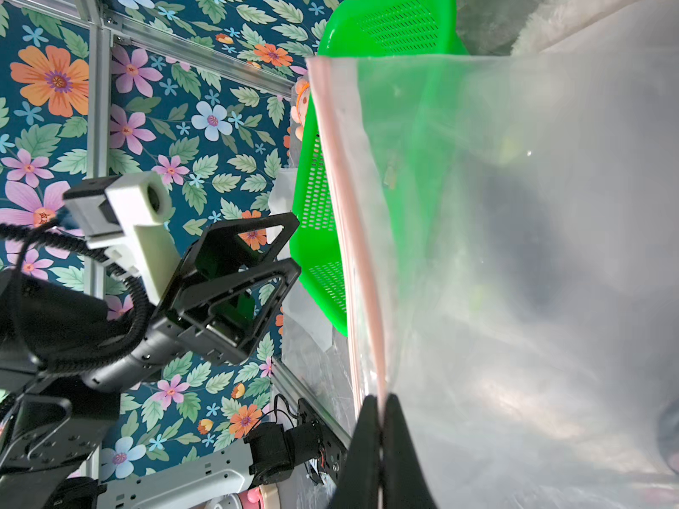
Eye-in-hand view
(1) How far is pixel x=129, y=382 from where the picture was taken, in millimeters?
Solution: around 261 mm
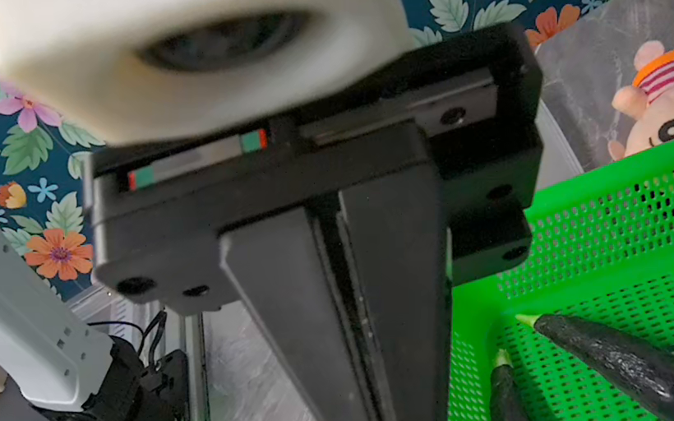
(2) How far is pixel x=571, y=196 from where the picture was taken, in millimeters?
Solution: around 446 mm
